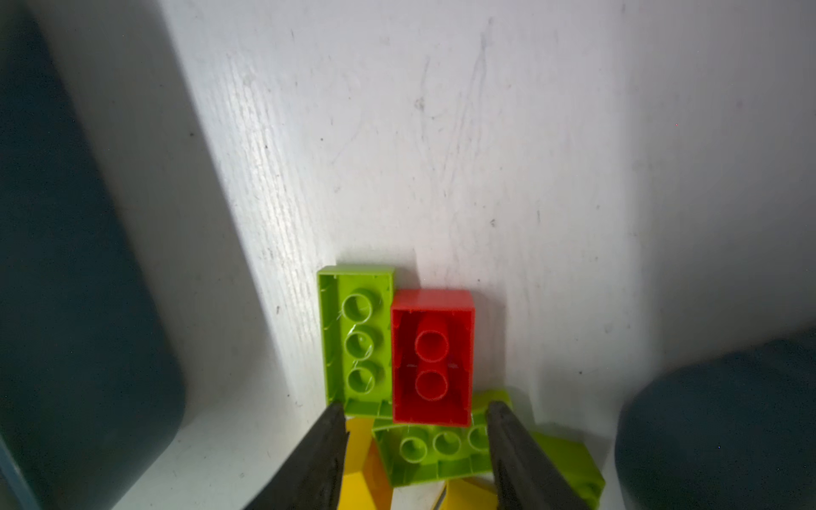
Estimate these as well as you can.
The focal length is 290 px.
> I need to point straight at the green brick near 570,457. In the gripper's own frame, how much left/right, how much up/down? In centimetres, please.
right by 7.2 / down by 4.8
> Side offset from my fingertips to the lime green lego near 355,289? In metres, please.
left by 0.023
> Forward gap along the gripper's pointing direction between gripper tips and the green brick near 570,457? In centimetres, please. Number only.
1.3
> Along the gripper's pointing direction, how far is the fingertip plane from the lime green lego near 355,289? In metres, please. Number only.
0.041
